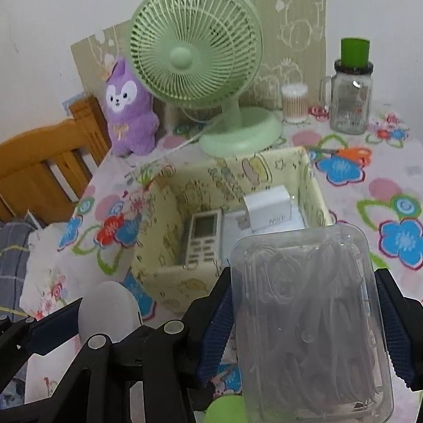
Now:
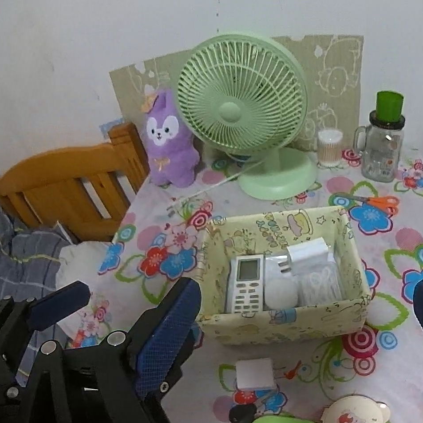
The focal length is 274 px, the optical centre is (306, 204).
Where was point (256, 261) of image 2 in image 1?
[213, 217]
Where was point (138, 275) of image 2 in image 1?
[94, 246]
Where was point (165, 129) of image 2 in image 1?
[124, 95]
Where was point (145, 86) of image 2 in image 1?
[105, 56]
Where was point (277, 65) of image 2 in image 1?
[228, 5]
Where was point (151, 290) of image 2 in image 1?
[105, 260]
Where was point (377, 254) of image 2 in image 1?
[349, 206]
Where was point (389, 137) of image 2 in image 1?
[356, 84]
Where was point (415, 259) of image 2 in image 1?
[393, 210]
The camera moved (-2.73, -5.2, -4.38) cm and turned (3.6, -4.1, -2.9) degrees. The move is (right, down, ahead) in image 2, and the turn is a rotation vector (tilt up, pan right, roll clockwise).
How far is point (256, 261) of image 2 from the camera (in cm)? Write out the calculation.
Match in image 1: (213, 217)
Lens distortion: too large to triangulate
Depth ~ 40.2 cm
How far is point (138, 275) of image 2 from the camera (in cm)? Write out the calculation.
Match in image 1: (94, 246)
Lens distortion: too large to triangulate
Depth ~ 41.2 cm
